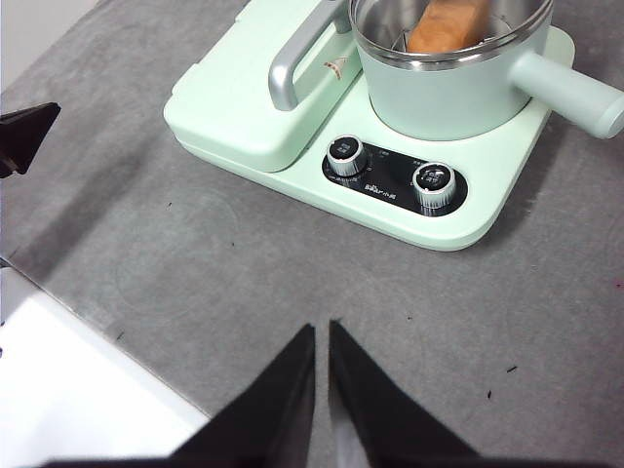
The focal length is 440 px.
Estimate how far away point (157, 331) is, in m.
0.436
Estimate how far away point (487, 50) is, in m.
0.311
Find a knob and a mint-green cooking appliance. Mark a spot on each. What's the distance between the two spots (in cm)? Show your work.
Knob: pixel (434, 177), depth ≈ 35.1 cm
Mint-green cooking appliance: pixel (274, 107), depth ≈ 42.0 cm
Offset across the image ≈ 15.4 cm
Depth offset = 42.0 − 35.1 = 6.9 cm
Total distance = √(offset across the image² + depth offset²) = √(15.4² + 6.9²) = 16.9 cm
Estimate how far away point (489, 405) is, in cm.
32.6
